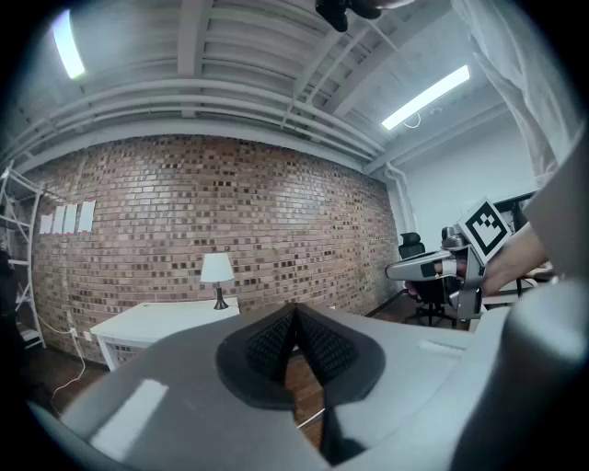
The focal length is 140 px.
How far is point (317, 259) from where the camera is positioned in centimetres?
148.5

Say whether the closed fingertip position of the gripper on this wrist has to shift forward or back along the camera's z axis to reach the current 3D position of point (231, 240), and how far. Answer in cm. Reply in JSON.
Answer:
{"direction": "forward", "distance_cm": 102.1}

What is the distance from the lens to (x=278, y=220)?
4.466 feet

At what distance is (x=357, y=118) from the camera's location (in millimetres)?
1671

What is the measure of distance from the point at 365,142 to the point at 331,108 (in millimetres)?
853

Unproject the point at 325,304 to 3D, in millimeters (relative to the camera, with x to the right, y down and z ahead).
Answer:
(354, 771, 1434)

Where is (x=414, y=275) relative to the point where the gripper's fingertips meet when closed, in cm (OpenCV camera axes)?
(16.3, 0.4, 4.6)

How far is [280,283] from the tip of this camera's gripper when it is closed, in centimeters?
122.3

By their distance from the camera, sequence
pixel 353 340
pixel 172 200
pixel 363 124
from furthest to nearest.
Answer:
pixel 363 124 → pixel 172 200 → pixel 353 340

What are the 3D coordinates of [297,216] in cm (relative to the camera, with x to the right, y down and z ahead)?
(4.4, -19.7, 146.8)

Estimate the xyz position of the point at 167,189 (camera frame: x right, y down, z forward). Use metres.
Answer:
(-1.096, -0.403, 0.935)

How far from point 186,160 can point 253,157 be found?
681 mm

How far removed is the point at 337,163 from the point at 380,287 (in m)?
2.093

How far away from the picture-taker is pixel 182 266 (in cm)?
91.8

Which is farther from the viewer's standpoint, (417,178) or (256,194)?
(417,178)

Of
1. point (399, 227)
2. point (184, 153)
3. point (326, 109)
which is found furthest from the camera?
point (399, 227)

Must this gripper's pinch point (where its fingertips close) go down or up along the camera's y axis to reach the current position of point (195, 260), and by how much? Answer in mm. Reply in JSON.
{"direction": "down", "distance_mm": 154}

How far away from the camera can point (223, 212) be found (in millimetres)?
1135

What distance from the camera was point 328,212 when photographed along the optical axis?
1.675 m

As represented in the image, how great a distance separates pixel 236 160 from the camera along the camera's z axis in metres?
1.265

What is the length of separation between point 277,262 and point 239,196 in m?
0.716

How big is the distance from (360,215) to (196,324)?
7.216 ft

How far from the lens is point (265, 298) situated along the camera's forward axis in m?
1.171

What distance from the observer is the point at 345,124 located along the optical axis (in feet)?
4.617

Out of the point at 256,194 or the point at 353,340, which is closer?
the point at 353,340

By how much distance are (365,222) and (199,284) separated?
2239 millimetres

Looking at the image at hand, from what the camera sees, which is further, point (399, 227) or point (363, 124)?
point (399, 227)
